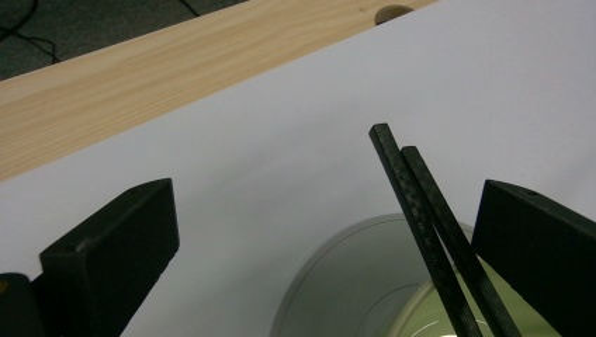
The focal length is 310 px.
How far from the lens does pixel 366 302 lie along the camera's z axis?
153 mm

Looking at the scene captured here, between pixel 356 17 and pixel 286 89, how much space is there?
11.7 centimetres

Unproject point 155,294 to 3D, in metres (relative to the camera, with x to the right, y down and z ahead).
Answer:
(-0.071, 0.063, 0.151)

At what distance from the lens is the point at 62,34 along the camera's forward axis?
3.485ft

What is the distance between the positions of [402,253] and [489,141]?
10.4 centimetres

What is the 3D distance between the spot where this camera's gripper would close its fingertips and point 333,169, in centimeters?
7.5

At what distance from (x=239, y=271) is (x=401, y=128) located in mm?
135

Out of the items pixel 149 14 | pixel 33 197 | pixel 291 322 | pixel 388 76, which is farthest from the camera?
pixel 149 14

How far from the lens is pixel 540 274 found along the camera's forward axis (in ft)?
0.232

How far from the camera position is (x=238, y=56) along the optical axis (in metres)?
0.243

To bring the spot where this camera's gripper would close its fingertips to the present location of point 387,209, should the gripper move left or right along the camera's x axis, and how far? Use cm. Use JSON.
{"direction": "right", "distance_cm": 4.3}

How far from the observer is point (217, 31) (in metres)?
0.252

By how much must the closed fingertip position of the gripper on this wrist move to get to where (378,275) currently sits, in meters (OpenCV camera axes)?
(0.033, 0.049, 0.046)

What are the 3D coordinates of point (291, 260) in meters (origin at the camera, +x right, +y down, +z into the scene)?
(-0.003, 0.049, 0.163)

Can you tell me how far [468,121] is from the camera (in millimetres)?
209

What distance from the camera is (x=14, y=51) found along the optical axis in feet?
3.355

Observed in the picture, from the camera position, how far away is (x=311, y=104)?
0.205 meters

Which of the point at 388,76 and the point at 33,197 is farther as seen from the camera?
the point at 388,76

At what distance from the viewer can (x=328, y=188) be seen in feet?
0.595

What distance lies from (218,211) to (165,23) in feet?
3.872

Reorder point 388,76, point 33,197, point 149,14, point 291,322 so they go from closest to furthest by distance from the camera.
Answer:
point 291,322 → point 33,197 → point 388,76 → point 149,14

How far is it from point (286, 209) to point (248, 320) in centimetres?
6.0

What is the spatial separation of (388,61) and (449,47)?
2.10 inches

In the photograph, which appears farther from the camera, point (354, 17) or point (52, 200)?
point (354, 17)

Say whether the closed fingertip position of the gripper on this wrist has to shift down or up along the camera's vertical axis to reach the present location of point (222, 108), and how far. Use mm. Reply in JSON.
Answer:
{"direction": "up", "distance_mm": 47}

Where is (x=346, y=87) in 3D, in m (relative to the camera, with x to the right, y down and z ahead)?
(0.034, -0.056, 0.212)

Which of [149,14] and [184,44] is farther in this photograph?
[149,14]
